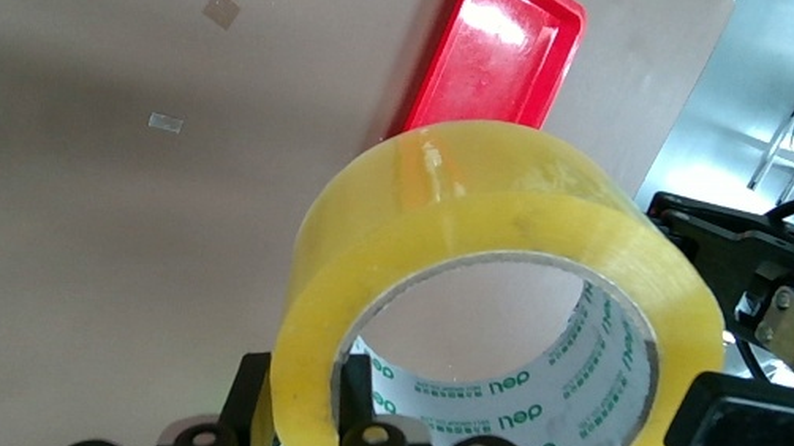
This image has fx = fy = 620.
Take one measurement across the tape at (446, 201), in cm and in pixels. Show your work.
Actual size: about 9.9 cm
Edges: (287, 305), (720, 320)
Apparent size = sqrt((720 - 287)^2 + (320 - 305)^2) = 433 px
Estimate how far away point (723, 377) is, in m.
0.143
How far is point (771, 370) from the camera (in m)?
0.233
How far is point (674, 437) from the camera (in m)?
0.148
